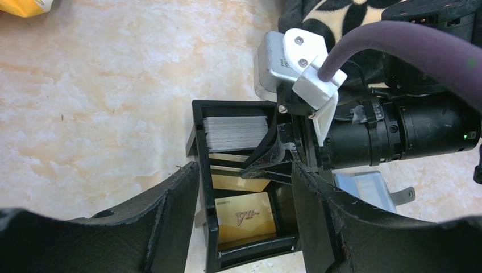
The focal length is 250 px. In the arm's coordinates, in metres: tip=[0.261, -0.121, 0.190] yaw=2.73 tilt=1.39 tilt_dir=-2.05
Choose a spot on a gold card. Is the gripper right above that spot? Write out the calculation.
Gold card: pixel (245, 213)
Spot straight below the gripper: (245, 168)
Offset right in the image ≈ 0.061 m
Offset up in the image ≈ 0.011 m (measured in the arm's xy plane; from this camera angle, the point appears below the landing spot)
Image right, in the arm's axes = (cos(yaw), sin(yaw)) = (cos(2.73), sin(2.73)) = (-0.916, 0.400)
Image up, in the arm's axes = (-sin(yaw), cos(yaw)) = (-0.400, -0.916)
Move = offset right × image right + offset up × image up = 0.061 × (-0.916, 0.400) + 0.011 × (-0.400, -0.916) = (-0.060, 0.014) m
Target = tip + move = (0.261, -0.121) + (-0.060, 0.014) = (0.201, -0.107) m
Distance to move = √((-0.060)² + 0.014²) = 0.062 m
Lined up (within 0.02 m)? 0.062 ≥ 0.02, so no
